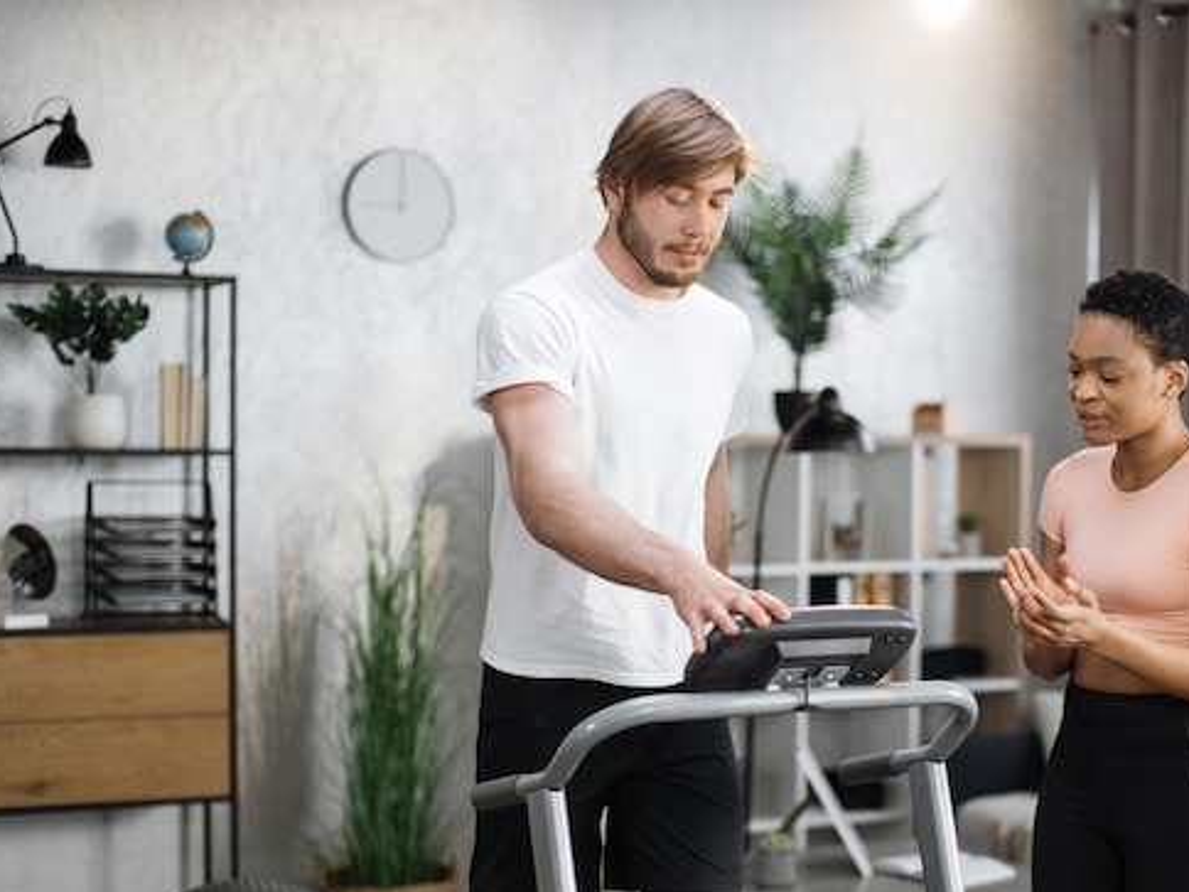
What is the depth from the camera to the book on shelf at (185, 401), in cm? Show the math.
Opposite edges: (182, 363), (183, 450)
Real size across the view ≈ 21.2 cm
Apparent size = √((183 - 182)² + (450 - 363)²) = 87 px
Focal length ≈ 2070 px
Distance = focal length × real size / apparent size = 2070 × 21.2 / 87 = 504.4 cm
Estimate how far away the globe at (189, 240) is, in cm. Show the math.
Opposite edges: (170, 252), (210, 221)
Real size across the view ≈ 12.3 cm
Apparent size = √((210 - 170)² + (252 - 221)²) = 51 px
Distance = focal length × real size / apparent size = 2070 × 12.3 / 51 = 499.2 cm
